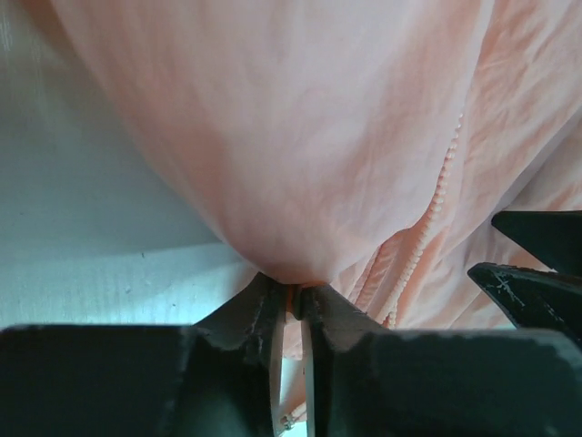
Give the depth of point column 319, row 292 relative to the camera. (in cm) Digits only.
10.7

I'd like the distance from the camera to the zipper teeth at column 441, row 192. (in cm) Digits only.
18.4

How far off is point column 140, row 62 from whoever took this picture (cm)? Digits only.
9.1

